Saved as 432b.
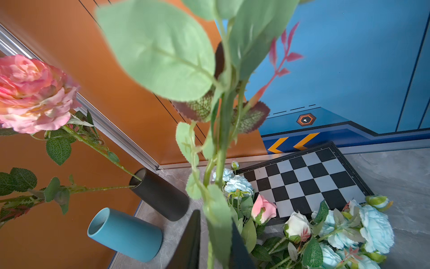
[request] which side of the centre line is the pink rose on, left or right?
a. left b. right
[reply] a
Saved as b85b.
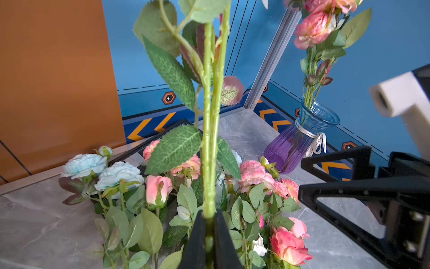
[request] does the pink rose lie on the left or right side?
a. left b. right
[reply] b
